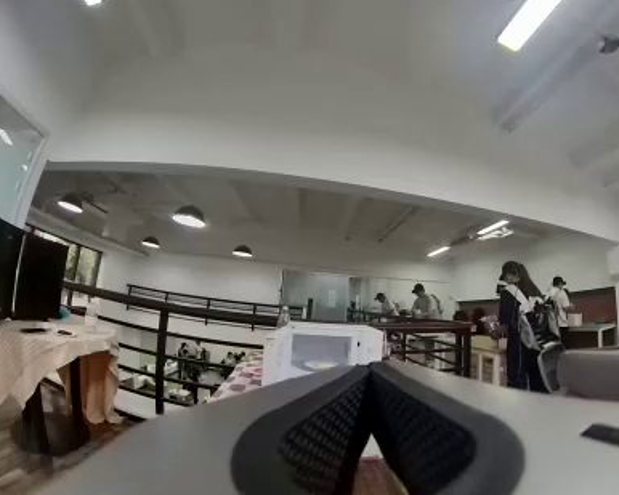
**Question:** Check whether the distance from the camera to the microwave at (x=318, y=353) is below 2 ft.
**Answer:** no

**Question:** What distance separates the point at (x=145, y=162) from the camera? In feet, please. Answer in a sentence.
**Answer:** Along the camera's viewing axis, the point at (x=145, y=162) is 6.8 ft out.

**Question:** From where this photo was taken, how far away is the point at (x=265, y=47)? In feet, please. Answer in a sentence.
**Answer:** The distance from the camera to the point at (x=265, y=47) is 6.6 ft.

**Question:** does the point at (x=400, y=444) sit closer to the lens than the point at (x=496, y=103) does
**Answer:** yes

